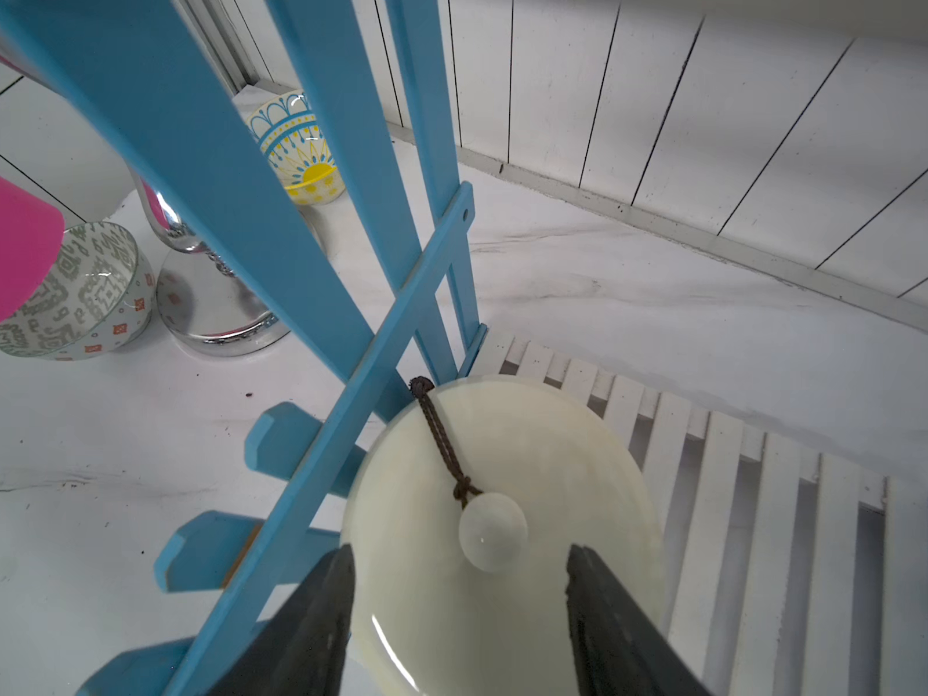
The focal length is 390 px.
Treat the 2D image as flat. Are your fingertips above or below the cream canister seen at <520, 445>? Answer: below
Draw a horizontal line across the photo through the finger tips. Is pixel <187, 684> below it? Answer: yes
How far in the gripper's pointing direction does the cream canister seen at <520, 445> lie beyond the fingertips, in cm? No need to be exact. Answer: 4
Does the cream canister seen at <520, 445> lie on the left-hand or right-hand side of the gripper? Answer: right
